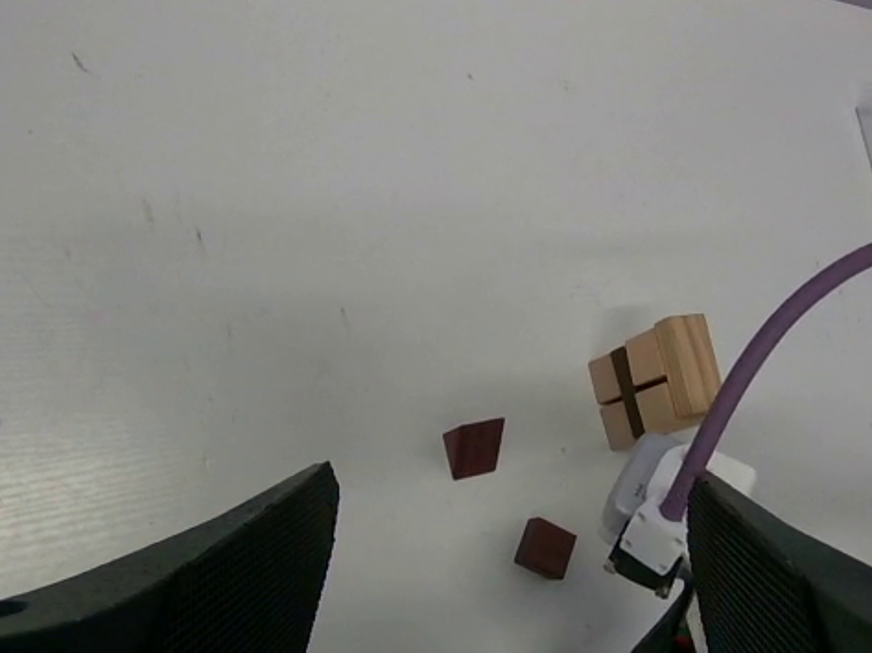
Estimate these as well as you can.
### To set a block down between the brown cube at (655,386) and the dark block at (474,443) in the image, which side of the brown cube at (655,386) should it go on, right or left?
left

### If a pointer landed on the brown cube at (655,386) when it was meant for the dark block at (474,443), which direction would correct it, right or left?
left

